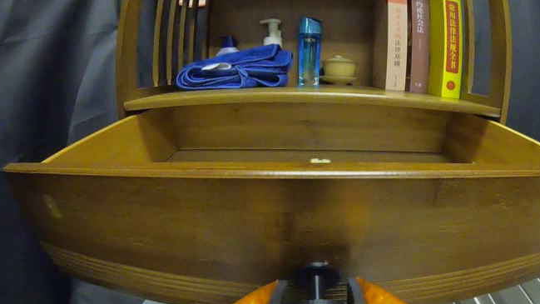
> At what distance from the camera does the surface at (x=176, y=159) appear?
18.0 inches
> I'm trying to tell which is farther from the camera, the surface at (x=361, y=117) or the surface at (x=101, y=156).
the surface at (x=361, y=117)
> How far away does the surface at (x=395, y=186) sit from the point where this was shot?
4.8 inches
